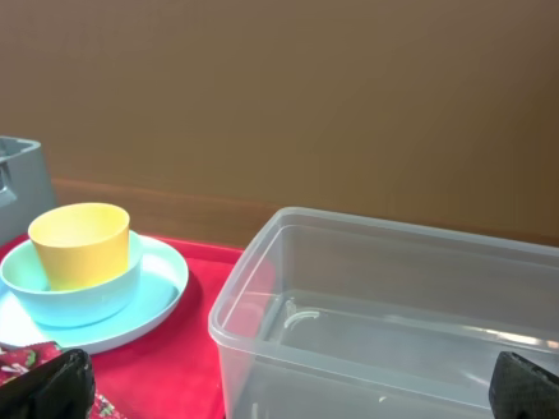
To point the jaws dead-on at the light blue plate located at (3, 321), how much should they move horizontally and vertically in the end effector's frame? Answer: It's 25 cm left and 15 cm down.
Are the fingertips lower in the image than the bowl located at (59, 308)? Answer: Yes.
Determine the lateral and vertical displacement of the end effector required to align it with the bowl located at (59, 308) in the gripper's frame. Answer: You'd move 18 cm left and 13 cm down.
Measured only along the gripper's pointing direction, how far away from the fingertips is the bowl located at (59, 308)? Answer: Approx. 19 cm.
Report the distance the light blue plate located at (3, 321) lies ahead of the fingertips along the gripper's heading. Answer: Still 21 cm.
